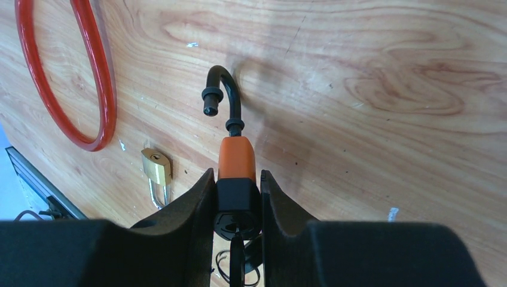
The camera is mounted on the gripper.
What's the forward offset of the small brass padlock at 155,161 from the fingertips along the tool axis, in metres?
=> About 0.049 m
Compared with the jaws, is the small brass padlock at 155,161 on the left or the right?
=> Left
